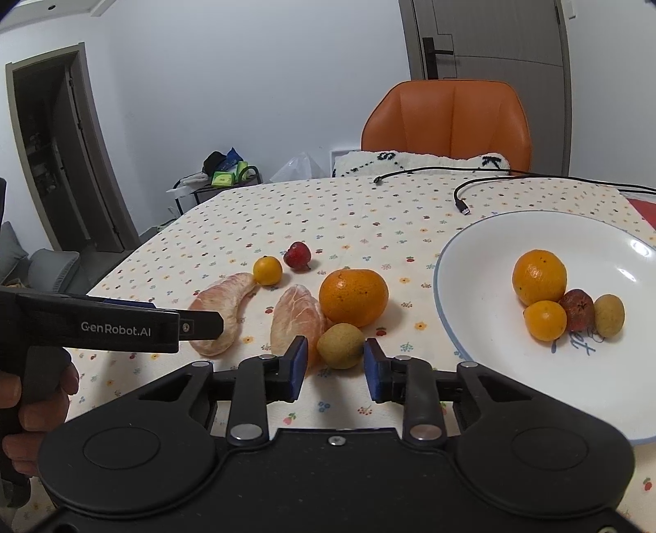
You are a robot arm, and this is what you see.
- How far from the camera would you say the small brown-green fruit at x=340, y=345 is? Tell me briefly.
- Looks like 16.3 centimetres.
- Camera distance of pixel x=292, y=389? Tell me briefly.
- Looks like 9.5 centimetres.
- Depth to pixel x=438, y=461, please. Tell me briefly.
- The depth is 4.8 centimetres.
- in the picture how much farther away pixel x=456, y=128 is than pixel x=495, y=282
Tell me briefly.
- Estimated 52.6 centimetres.
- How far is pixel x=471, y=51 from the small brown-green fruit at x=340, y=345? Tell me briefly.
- Estimated: 163.2 centimetres.
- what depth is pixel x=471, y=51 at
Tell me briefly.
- Looks like 113.0 centimetres.
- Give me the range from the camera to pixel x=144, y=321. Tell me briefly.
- Roughly 12.7 centimetres from the viewpoint.
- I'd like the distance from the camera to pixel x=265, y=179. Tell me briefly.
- Somewhere near 189.5 centimetres.
